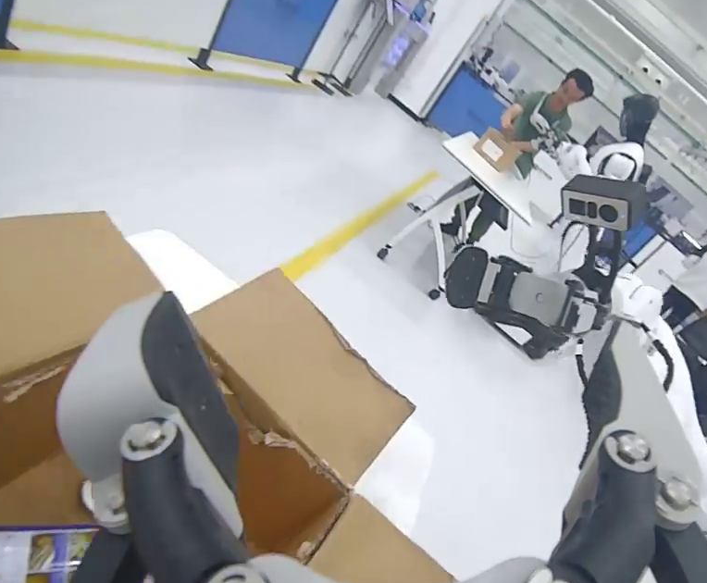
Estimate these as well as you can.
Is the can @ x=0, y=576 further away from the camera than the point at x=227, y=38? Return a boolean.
false

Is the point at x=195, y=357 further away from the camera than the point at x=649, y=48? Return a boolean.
false

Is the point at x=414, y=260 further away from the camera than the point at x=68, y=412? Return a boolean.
true

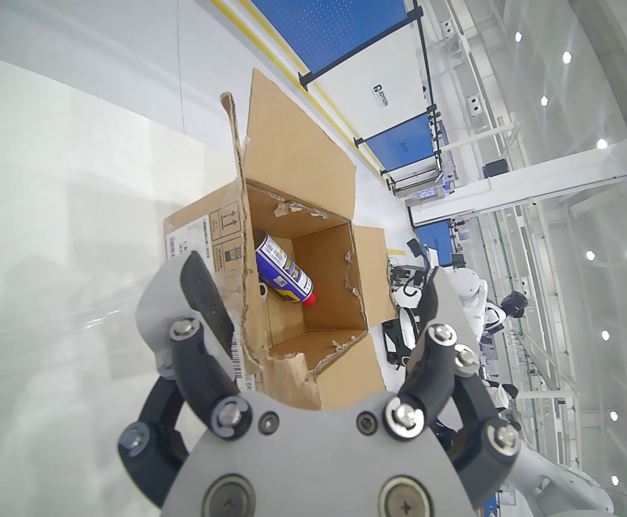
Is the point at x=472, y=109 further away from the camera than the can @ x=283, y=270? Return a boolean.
true

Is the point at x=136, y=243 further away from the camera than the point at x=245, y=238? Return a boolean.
true

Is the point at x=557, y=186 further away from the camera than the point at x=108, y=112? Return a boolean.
true

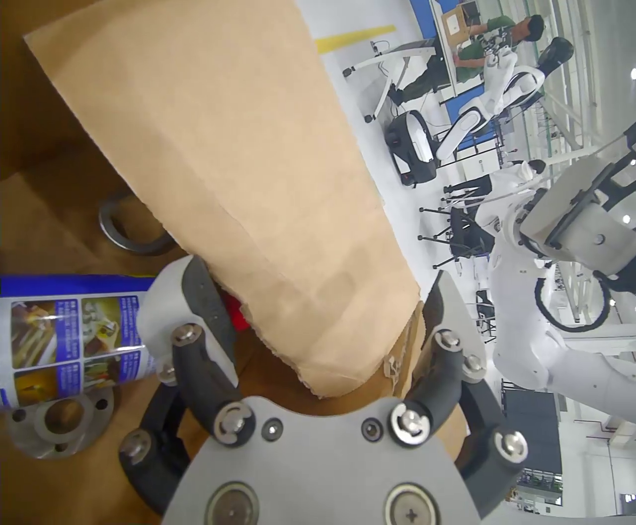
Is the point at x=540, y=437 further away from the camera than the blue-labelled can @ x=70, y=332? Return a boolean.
true

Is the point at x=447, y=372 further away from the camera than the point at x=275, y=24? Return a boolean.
false

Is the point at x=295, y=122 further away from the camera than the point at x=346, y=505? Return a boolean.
true

